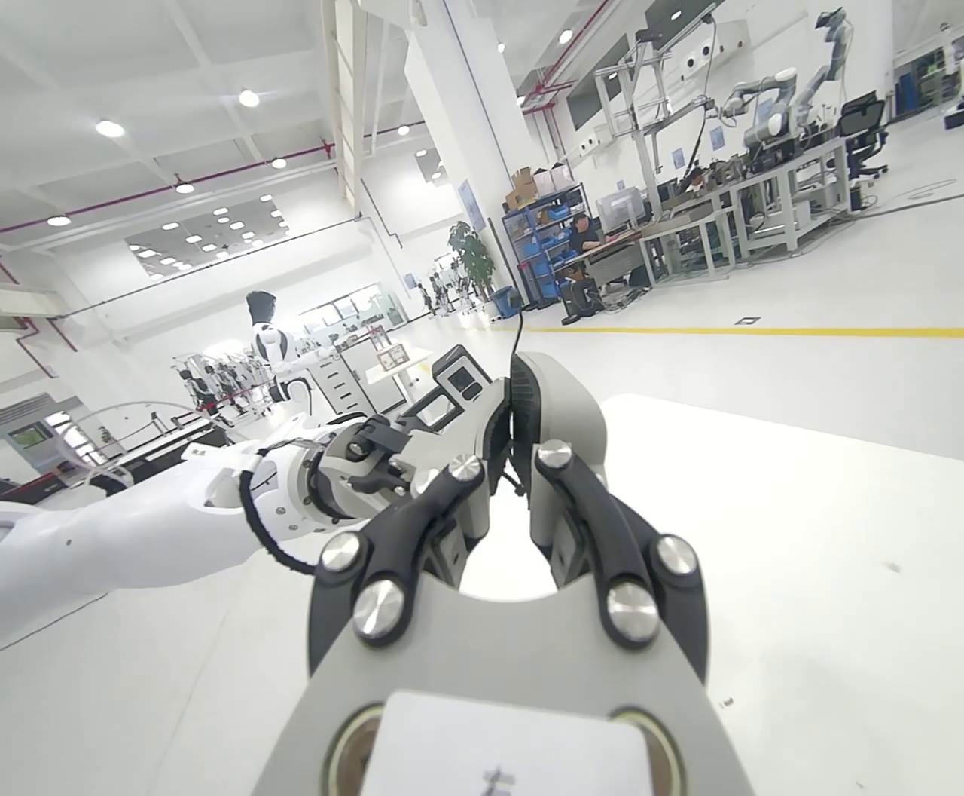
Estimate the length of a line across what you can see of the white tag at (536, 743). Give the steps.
True span ≈ 3.7 cm
Endpoints: (375, 743), (645, 743)
Span in the image = 645 − 375 = 270 px
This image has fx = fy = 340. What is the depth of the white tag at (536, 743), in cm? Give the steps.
Distance from the camera = focal length × true span / span in the image = 340 × 3.7 / 270 = 4.7 cm
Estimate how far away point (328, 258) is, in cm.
653.6
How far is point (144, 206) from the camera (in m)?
5.58
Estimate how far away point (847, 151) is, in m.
3.75
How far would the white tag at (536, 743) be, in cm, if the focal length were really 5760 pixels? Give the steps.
Distance from the camera = focal length × true span / span in the image = 5760 × 3.7 / 270 = 78.9 cm
